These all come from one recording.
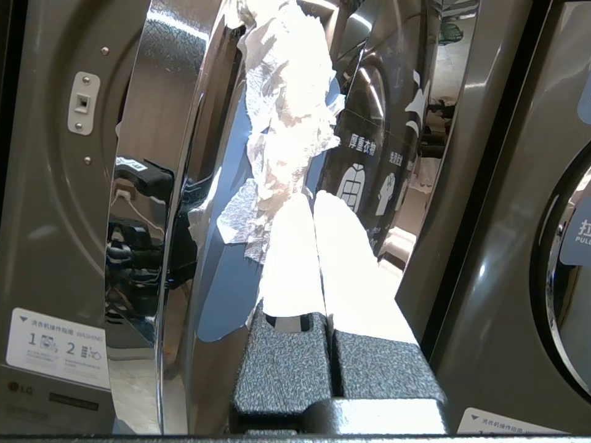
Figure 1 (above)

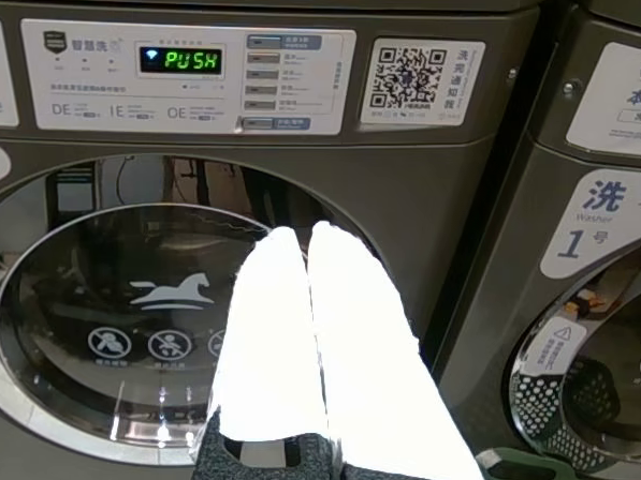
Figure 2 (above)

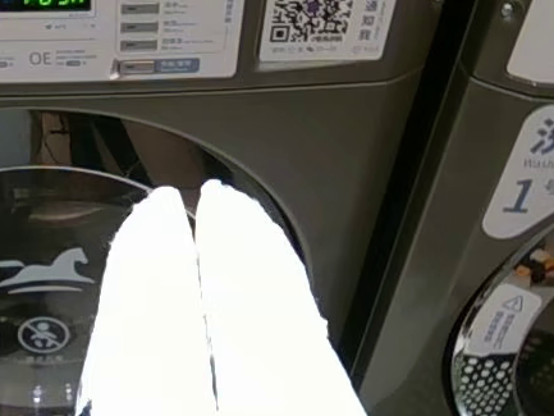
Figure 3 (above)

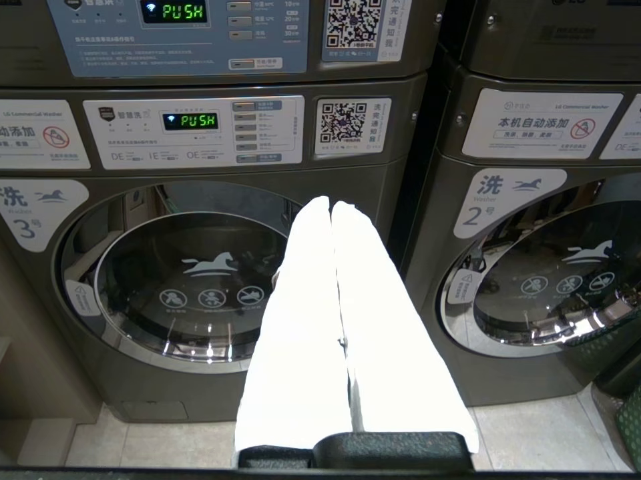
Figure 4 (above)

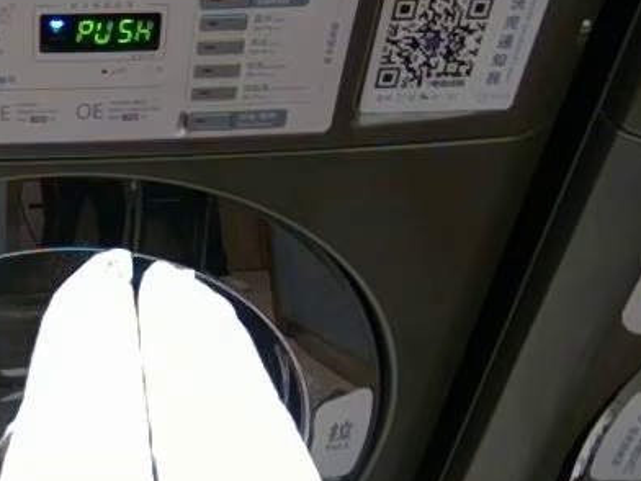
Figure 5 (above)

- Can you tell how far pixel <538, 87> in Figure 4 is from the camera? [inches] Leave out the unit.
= 23.7
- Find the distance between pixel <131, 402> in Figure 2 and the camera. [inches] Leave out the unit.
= 36.8
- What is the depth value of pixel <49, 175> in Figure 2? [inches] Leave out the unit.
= 26.1
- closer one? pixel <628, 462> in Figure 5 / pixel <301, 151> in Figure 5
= pixel <301, 151> in Figure 5
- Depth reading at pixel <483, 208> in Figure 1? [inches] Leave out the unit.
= 24.1
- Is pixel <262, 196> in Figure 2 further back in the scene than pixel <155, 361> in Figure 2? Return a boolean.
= false
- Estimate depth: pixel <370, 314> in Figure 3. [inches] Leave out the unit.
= 38.0
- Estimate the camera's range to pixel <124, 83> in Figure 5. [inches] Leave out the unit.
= 25.5
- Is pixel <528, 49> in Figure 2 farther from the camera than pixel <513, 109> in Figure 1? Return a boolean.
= true
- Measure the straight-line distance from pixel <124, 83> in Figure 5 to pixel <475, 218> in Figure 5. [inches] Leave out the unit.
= 11.2
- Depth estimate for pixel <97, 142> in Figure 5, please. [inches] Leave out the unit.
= 26.4
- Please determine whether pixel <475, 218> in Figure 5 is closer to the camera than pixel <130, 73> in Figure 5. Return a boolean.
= false
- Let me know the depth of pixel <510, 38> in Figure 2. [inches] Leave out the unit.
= 25.6
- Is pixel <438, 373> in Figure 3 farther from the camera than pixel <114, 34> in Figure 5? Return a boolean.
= true
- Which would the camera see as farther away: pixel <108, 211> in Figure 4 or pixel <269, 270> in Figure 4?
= pixel <269, 270> in Figure 4
